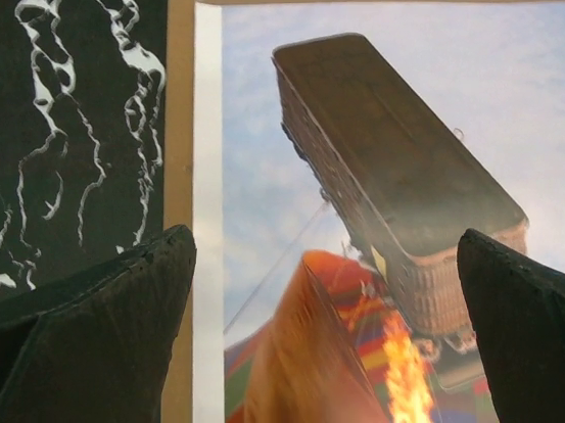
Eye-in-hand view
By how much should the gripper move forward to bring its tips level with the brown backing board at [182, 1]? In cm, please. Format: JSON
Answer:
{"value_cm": 18.6}
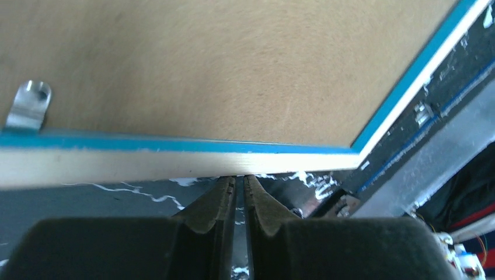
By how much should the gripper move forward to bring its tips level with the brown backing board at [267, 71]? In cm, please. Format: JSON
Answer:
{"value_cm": 2.6}
